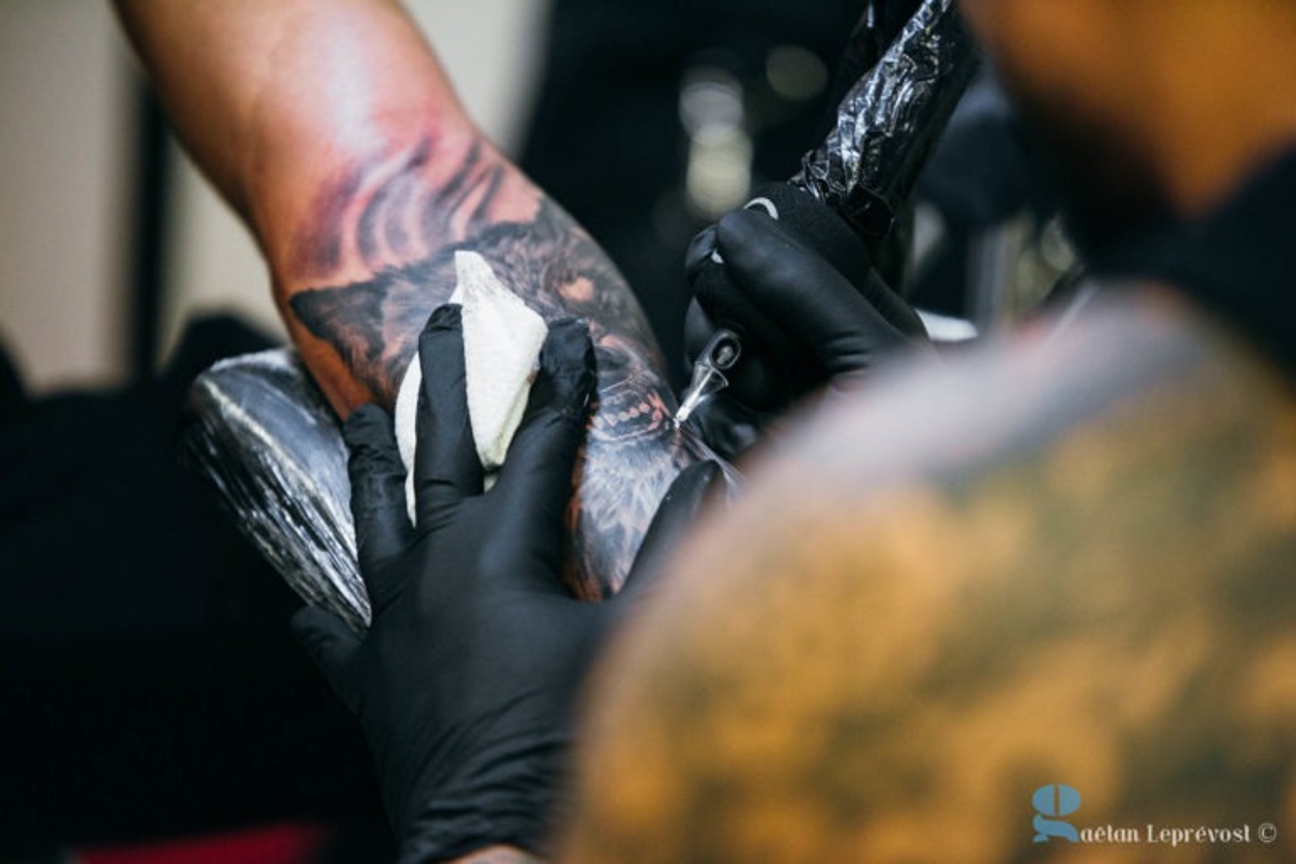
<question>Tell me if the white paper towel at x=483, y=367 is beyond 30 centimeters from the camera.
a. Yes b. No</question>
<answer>a</answer>
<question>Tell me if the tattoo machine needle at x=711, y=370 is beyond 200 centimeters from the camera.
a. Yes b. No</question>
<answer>b</answer>
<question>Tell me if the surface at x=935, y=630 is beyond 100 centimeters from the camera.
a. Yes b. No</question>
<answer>b</answer>
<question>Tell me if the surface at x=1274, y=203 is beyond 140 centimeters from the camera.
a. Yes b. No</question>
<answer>b</answer>
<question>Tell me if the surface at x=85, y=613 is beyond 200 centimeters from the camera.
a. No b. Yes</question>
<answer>a</answer>
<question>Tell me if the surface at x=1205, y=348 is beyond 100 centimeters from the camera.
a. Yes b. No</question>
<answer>b</answer>
